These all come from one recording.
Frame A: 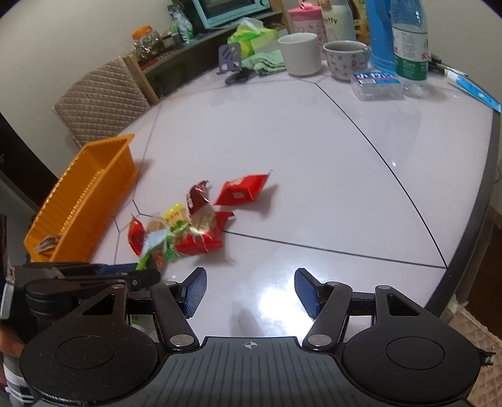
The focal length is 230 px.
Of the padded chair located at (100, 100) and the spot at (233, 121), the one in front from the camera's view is the spot at (233, 121).
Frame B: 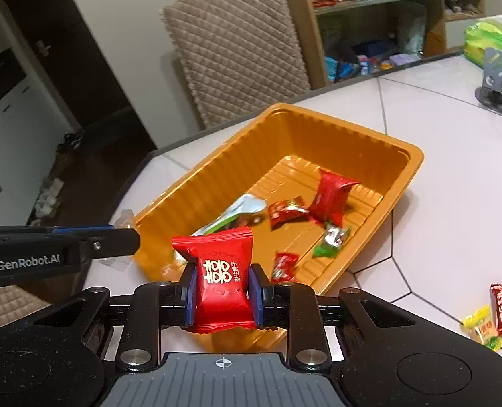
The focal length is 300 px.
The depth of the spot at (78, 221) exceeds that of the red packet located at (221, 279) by 160.5 cm.
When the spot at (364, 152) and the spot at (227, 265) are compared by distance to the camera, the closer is the spot at (227, 265).
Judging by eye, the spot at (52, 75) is 226.5 cm from the camera.
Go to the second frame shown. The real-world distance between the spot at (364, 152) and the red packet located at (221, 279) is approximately 25.7 cm.
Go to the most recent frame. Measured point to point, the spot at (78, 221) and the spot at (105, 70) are 150.5 cm apart.
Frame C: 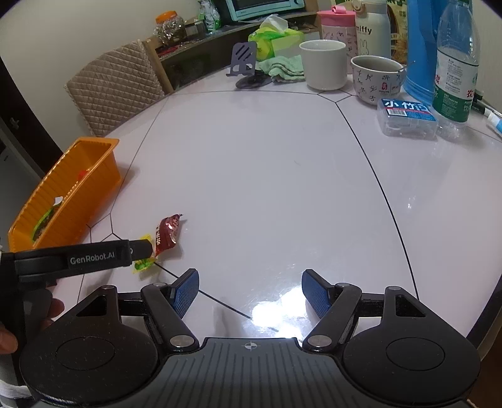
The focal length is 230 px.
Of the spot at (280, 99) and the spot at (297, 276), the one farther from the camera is the spot at (280, 99).
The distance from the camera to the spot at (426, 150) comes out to 24.0 cm.
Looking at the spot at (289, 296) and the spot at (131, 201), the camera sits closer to the spot at (289, 296).
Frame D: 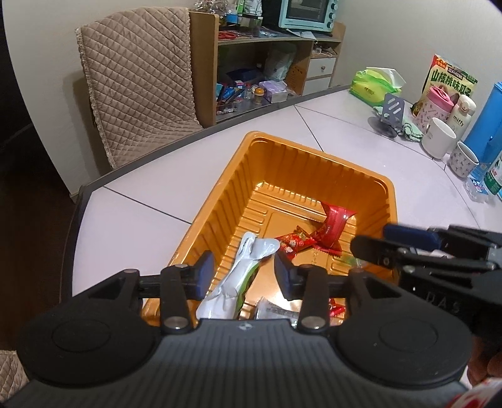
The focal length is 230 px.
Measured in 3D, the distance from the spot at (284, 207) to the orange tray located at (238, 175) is 8.6 cm.
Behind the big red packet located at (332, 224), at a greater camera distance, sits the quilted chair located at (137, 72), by 46.1 cm.
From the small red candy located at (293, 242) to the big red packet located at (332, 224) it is 5.1 cm.
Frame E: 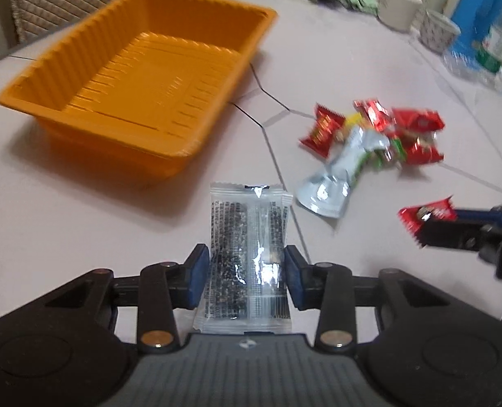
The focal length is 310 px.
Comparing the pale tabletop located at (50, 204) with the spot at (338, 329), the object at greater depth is the pale tabletop located at (50, 204).
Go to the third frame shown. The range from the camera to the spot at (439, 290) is 15.1 cm.
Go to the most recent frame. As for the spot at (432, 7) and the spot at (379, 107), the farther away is the spot at (432, 7).
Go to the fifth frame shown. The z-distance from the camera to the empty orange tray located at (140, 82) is 32.3 cm.
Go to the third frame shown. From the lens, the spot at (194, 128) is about 39.0 cm away.
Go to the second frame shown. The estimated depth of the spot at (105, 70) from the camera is 234.6 cm.
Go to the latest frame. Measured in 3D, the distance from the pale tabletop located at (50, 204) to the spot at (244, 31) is 31.1 cm.
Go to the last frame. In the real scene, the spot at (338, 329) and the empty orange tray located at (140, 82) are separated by 34.3 cm, point to point.
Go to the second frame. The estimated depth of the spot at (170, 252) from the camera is 34.6 cm.
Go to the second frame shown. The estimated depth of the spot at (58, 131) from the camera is 243.8 cm.
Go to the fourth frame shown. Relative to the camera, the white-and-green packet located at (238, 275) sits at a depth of 22.6 cm.
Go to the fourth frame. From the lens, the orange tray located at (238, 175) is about 27.2 cm away.
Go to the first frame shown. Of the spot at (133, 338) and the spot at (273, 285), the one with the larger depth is the spot at (273, 285).
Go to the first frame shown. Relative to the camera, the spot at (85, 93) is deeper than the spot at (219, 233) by 57.5 cm.
